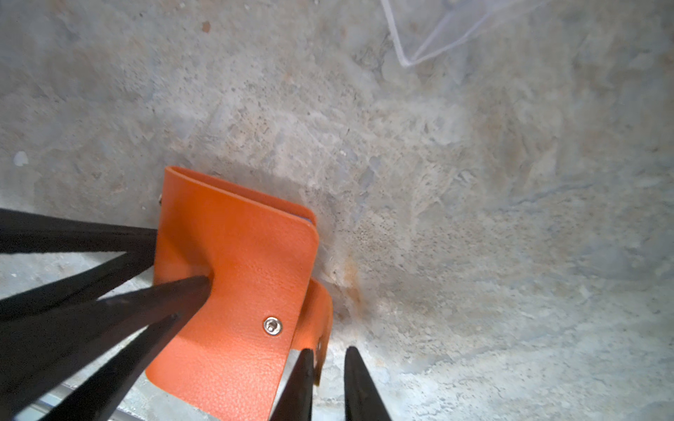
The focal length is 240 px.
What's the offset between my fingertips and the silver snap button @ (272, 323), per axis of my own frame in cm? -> The gripper-frame move from the fingertips to the silver snap button @ (272, 323) is 2.2cm to the left, 0.6cm up and 1.3cm forward.
